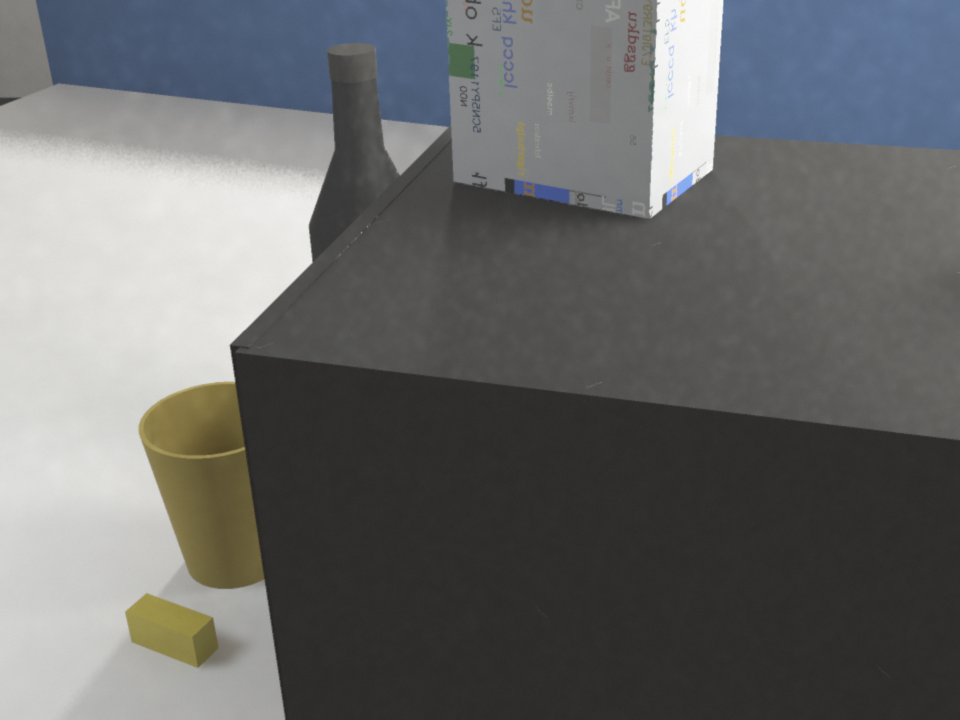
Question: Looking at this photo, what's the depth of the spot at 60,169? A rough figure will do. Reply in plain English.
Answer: In this image, the depth of the spot at 60,169 is roughly 1.48 meters.

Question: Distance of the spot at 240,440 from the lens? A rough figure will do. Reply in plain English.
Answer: The spot at 240,440 sits 0.80 meters from the camera.

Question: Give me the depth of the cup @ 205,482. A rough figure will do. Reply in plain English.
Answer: In camera coordinates, the cup @ 205,482 has a depth of 0.72 meters.

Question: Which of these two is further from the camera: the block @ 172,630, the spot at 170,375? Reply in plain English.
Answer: As for the block @ 172,630 and the spot at 170,375, the farther away is the spot at 170,375.

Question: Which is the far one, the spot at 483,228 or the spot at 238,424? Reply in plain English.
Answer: In terms of distance to the camera, between the spot at 483,228 and the spot at 238,424 the larger belongs to the spot at 238,424.

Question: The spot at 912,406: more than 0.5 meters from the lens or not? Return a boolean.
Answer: False

